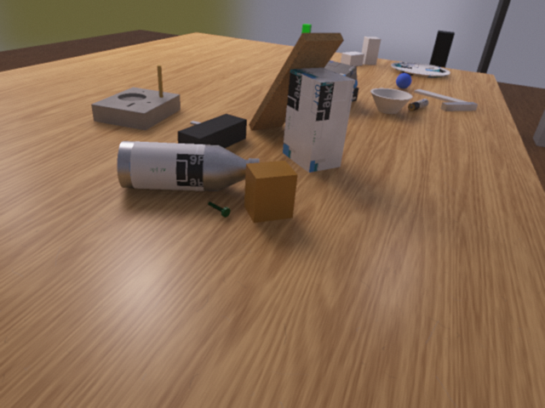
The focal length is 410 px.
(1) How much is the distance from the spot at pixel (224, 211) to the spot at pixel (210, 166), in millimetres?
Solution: 61mm
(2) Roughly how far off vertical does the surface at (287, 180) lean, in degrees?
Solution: 1°
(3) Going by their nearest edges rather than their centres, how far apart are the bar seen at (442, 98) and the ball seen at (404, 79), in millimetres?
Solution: 22mm
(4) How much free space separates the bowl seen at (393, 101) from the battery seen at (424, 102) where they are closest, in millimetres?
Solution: 20mm
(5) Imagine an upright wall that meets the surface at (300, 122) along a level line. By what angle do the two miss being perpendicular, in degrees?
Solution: 90°
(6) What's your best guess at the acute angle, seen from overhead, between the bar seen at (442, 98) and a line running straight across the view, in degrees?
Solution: 46°
